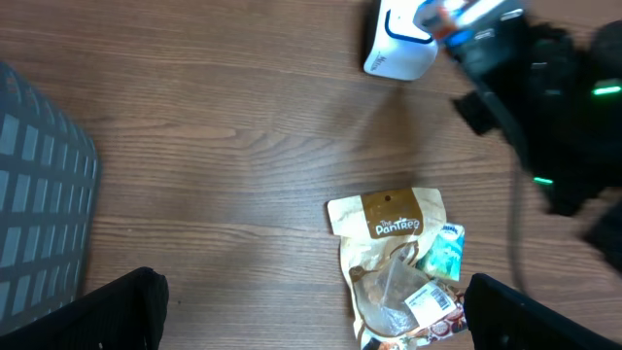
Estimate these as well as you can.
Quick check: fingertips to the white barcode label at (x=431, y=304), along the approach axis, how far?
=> 0.193 m
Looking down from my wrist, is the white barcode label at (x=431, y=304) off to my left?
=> no
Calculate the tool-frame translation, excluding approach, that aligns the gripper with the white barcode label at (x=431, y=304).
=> right: 0.139 m / down: 0.224 m
